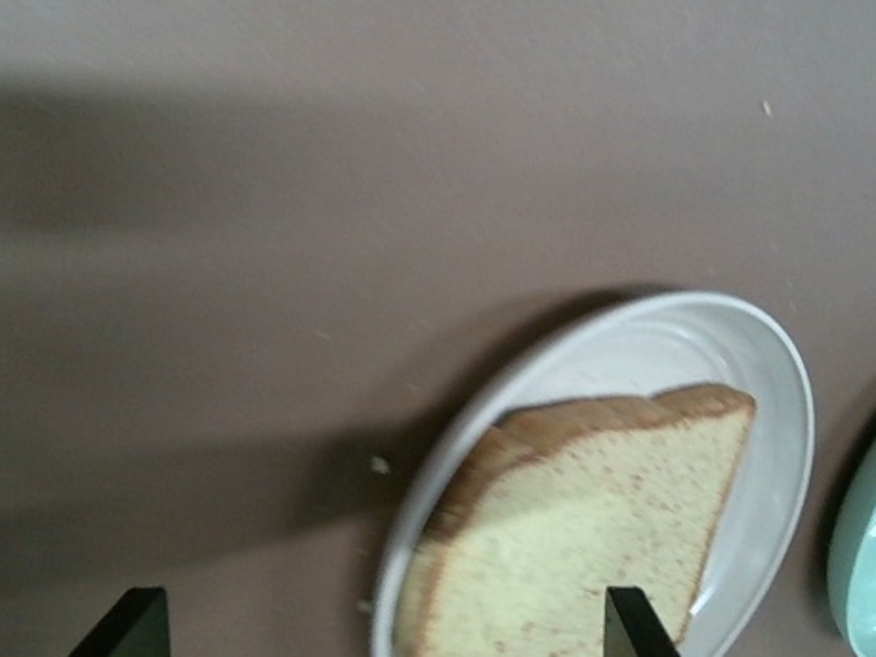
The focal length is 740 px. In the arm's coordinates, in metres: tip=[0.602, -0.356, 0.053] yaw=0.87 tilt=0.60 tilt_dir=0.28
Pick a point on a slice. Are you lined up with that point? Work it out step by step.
Slice: at (579, 497)
Where the gripper would land if lowered vertically: (292, 465)
Offset right in the picture ~ 0.086 m
Offset up in the picture ~ -0.028 m
Picture right, in the arm's axes = (cos(yaw), sin(yaw)) = (cos(0.87), sin(0.87)) = (0.645, 0.764)
Picture up, in the arm's axes = (-sin(yaw), cos(yaw)) = (-0.764, 0.645)
Move = offset right * picture right + offset up * picture up = 0.086 * (0.645, 0.764) + (-0.028) * (-0.764, 0.645) = (0.077, 0.048) m
Target = tip + move = (0.602, -0.356) + (0.077, 0.048) = (0.679, -0.308) m
Length of the move = sqrt(0.077**2 + 0.048**2) = 0.091 m
Lined up (within 0.02 m)? 0.091 >= 0.02, so no
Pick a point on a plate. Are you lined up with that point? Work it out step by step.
Plate: at (651, 344)
Where the gripper would land if lowered vertically: (292, 465)
Offset right in the picture ~ 0.133 m
Offset up in the picture ~ 0.008 m
Picture right, in the arm's axes = (cos(yaw), sin(yaw)) = (cos(0.87), sin(0.87)) = (0.645, 0.764)
Picture up, in the arm's axes = (-sin(yaw), cos(yaw)) = (-0.764, 0.645)
Move = offset right * picture right + offset up * picture up = 0.133 * (0.645, 0.764) + 0.008 * (-0.764, 0.645) = (0.080, 0.107) m
Target = tip + move = (0.602, -0.356) + (0.080, 0.107) = (0.682, -0.249) m
Length of the move = sqrt(0.080**2 + 0.107**2) = 0.134 m
Lined up (within 0.02 m)? 0.134 >= 0.02, so no
